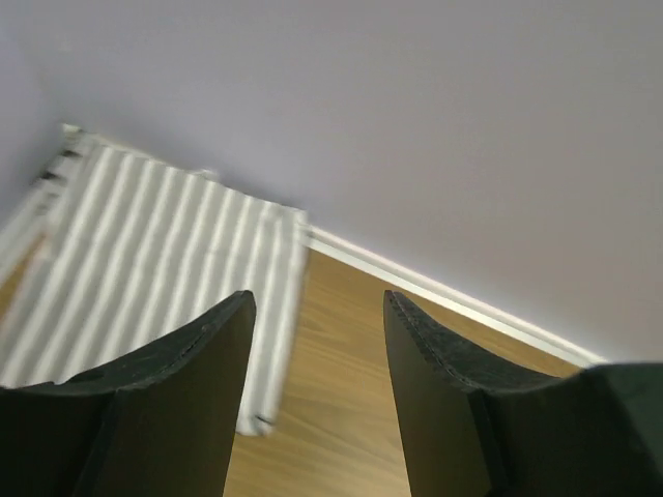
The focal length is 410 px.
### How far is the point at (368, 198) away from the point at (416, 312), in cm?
23.1 centimeters

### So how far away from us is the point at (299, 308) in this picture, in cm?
38.1 centimeters

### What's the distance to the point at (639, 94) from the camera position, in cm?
19.0 centimeters

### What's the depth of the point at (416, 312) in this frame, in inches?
4.6 inches

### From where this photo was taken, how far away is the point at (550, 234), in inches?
11.7 inches

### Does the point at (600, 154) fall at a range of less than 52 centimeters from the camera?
Yes

